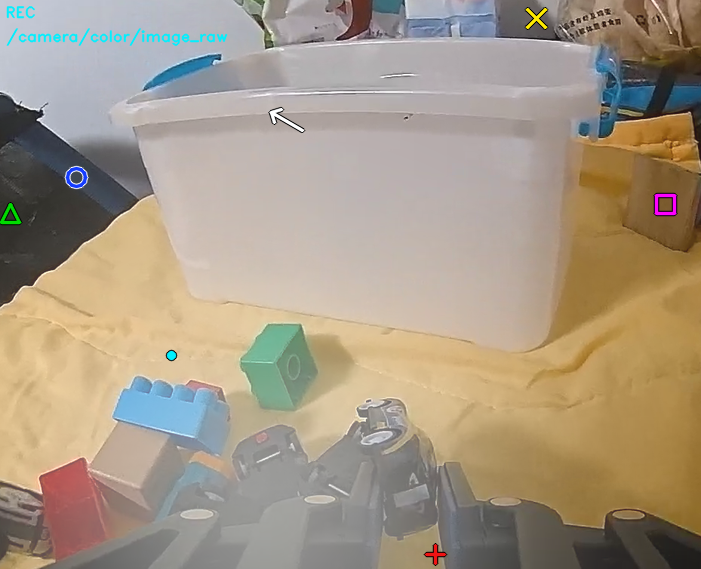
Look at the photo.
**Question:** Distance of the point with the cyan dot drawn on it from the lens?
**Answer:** About 31.5 cm from the camera.

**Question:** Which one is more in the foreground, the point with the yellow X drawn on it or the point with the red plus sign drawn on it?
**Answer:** Looks like the point with the red plus sign drawn on it.

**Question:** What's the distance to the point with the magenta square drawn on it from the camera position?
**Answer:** I'd say 36.2 cm.

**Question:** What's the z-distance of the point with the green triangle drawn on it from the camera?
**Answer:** Roughly 91.5 cm from the viewpoint.

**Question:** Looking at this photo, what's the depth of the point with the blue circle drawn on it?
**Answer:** Looks like 78.0 cm.

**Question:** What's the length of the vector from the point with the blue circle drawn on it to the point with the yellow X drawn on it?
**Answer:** My estimate is 69.8 cm.

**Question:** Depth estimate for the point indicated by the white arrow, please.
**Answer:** The point indicated by the white arrow sits about 25.2 cm away.

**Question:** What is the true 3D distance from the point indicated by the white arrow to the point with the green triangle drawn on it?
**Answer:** I'd say 90.0 cm.

